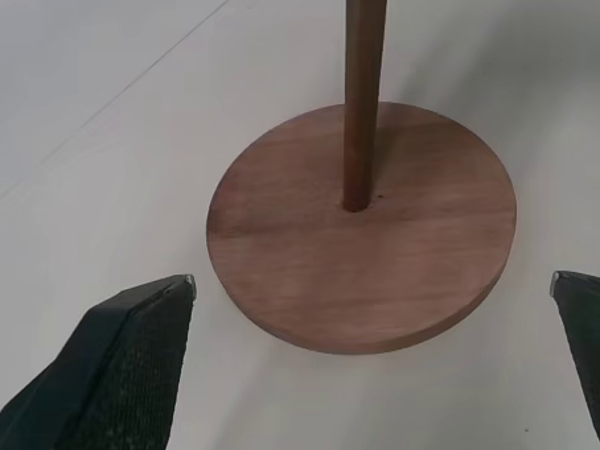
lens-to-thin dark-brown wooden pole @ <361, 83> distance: 0.18 m
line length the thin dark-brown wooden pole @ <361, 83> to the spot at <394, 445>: 0.12 m
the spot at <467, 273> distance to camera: 0.20 m
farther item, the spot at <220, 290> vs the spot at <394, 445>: the spot at <220, 290>
